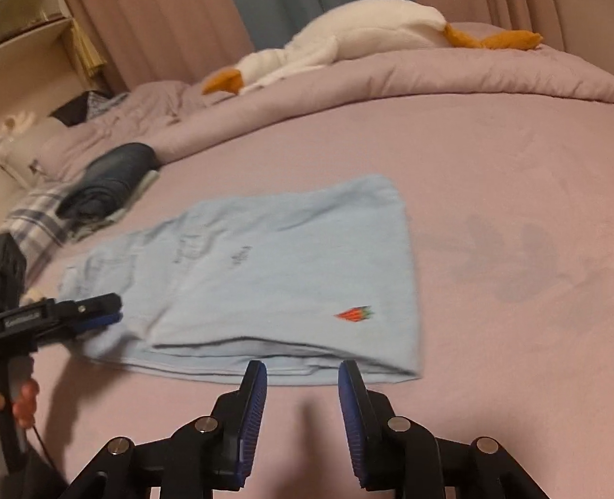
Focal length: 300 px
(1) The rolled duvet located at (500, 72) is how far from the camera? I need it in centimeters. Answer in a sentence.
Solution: Seen from the camera, the rolled duvet located at (500, 72) lies at a depth of 35.8 centimeters.
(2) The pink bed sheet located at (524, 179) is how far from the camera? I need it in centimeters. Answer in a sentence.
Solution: Seen from the camera, the pink bed sheet located at (524, 179) lies at a depth of 21.0 centimeters.
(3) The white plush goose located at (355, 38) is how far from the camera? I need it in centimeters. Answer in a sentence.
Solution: Seen from the camera, the white plush goose located at (355, 38) lies at a depth of 51.6 centimeters.
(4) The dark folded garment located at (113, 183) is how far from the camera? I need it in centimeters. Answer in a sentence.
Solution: Seen from the camera, the dark folded garment located at (113, 183) lies at a depth of 44.9 centimeters.
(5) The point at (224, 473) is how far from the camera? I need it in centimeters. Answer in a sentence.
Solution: Seen from the camera, the point at (224, 473) lies at a depth of 5.8 centimeters.
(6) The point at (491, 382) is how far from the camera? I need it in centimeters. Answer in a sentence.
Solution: Seen from the camera, the point at (491, 382) lies at a depth of 10.6 centimeters.
